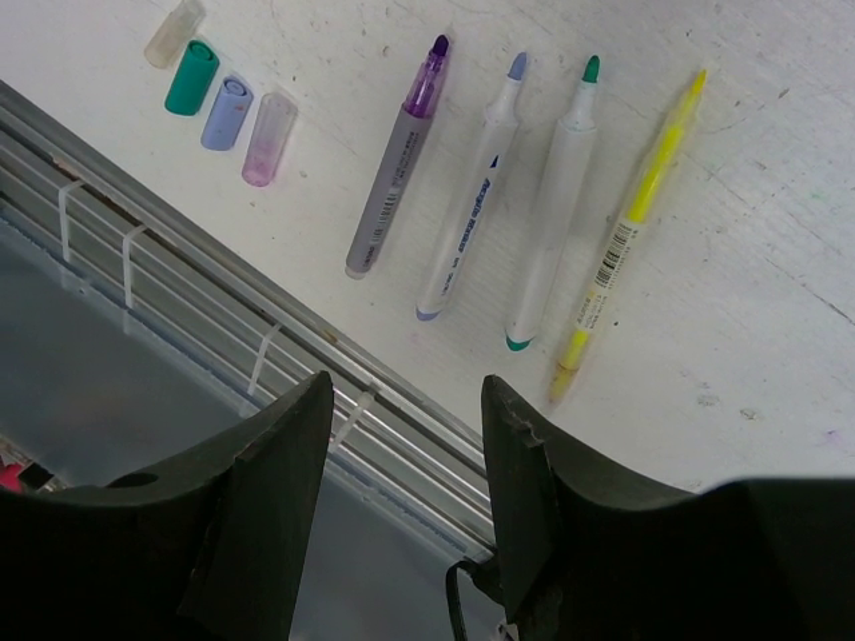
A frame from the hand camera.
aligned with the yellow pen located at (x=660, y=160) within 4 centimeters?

Nope.

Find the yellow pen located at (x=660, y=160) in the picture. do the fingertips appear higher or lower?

Lower.

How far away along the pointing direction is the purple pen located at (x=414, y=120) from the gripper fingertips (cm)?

8.6 centimeters.

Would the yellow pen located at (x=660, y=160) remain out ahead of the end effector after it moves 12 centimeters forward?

Nope.

